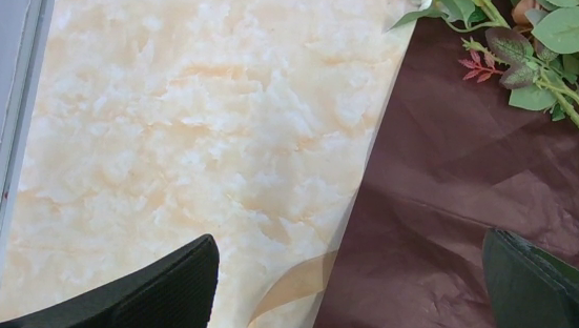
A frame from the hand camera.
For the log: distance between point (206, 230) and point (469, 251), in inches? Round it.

Approximately 8 in.

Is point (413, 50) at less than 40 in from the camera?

Yep.

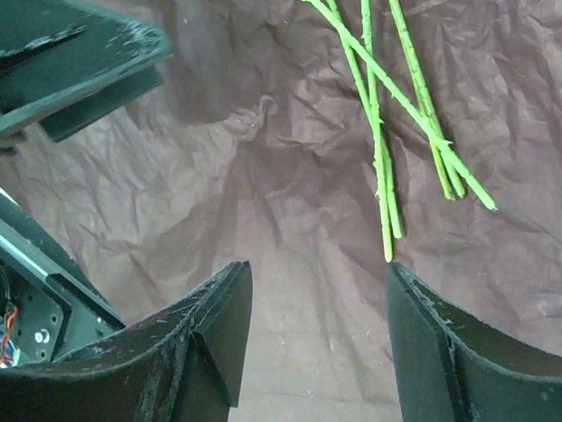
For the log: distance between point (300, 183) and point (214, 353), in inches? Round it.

Approximately 8 in.

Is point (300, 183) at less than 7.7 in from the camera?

Nope.

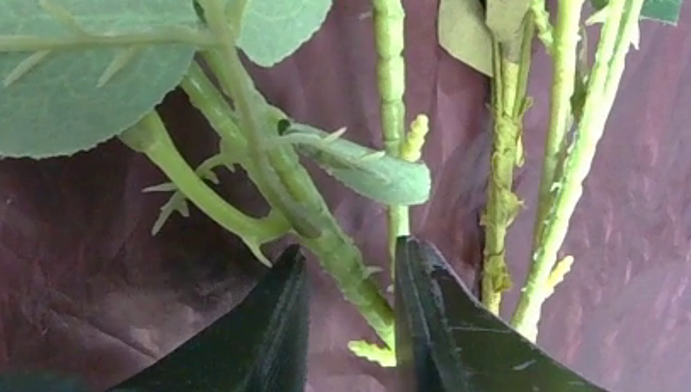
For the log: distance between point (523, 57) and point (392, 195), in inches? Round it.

Approximately 3 in.

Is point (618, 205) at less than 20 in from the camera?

Yep.

